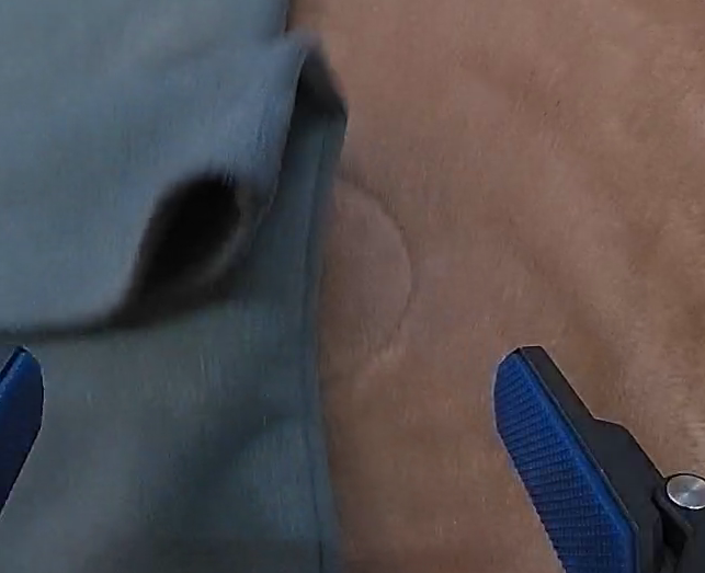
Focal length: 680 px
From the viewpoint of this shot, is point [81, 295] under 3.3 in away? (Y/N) N
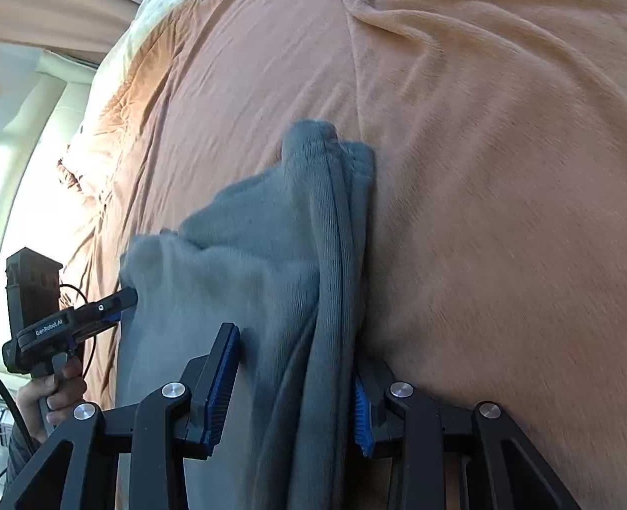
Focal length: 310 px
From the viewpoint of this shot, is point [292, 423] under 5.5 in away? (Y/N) Y
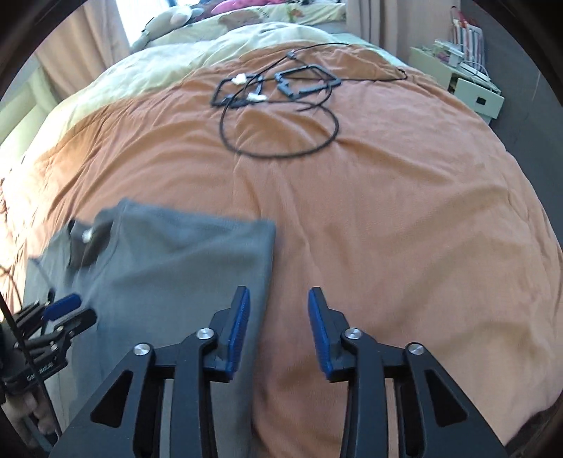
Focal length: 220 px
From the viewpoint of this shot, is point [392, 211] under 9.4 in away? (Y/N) Y
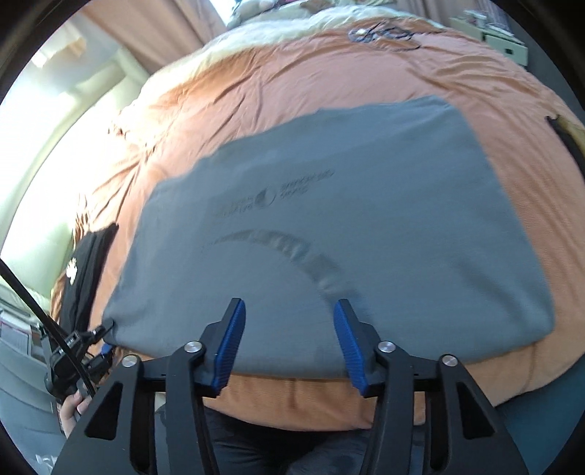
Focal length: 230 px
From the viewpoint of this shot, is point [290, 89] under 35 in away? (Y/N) Y
